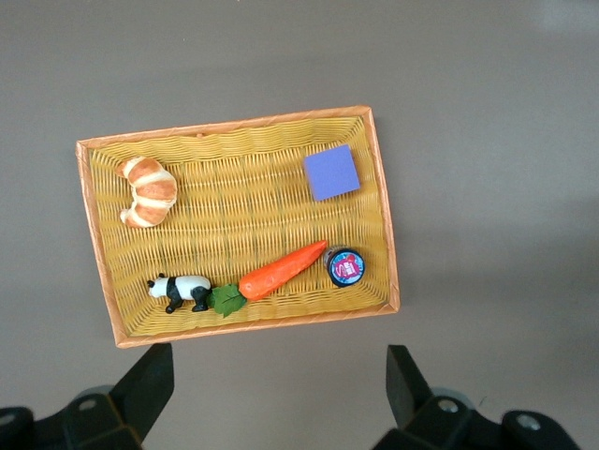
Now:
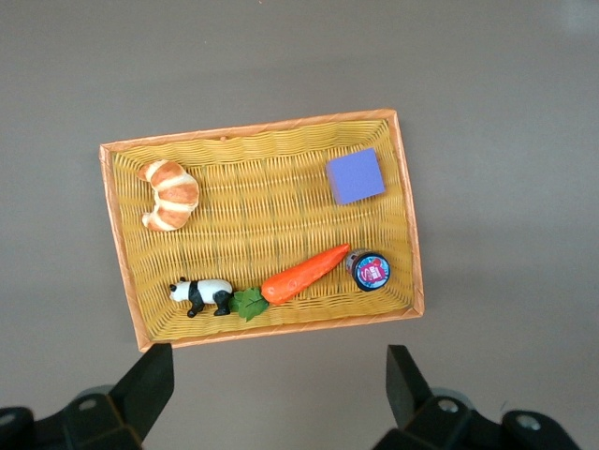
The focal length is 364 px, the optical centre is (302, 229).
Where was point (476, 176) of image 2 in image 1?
[454, 173]
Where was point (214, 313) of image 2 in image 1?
[192, 309]
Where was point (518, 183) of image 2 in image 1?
[495, 180]
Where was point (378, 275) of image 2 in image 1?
[352, 270]
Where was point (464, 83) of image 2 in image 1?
[442, 81]
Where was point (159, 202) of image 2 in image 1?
[137, 199]
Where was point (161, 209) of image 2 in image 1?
[138, 205]
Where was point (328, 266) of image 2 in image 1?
[305, 262]
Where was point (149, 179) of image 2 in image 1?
[126, 176]
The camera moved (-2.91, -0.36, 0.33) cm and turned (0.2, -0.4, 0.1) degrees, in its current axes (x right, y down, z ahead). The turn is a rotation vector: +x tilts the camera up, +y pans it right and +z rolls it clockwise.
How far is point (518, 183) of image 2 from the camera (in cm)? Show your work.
In image 1: (495, 180)
Lens distortion: small
Corrected for the turn = (495, 180) rotated by (-0.2, 0.4, -0.1) degrees = (498, 181)
Parallax in x = 498 - 518 = -20 px
Pixels from centre = 498 - 302 = 196 px
Depth = (focal length · move right - pixels from centre · move ahead) / parallax = (364 · (-2.91) - 196 · 0.33) / (-20) = (-1059.24 - 64.68) / (-20) = -1123.92 / (-20) = 56.2 cm
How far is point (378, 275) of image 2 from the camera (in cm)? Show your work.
In image 1: (352, 270)
Lens distortion: small
Corrected for the turn = (352, 270) rotated by (-0.2, 0.4, -0.1) degrees = (355, 271)
Parallax in x = 355 - 378 = -23 px
Pixels from centre = 355 - 302 = 53 px
Depth = (focal length · move right - pixels from centre · move ahead) / parallax = (364 · (-2.91) - 53 · 0.33) / (-23) = (-1059.24 - 17.49) / (-23) = -1076.73 / (-23) = 46.8 cm
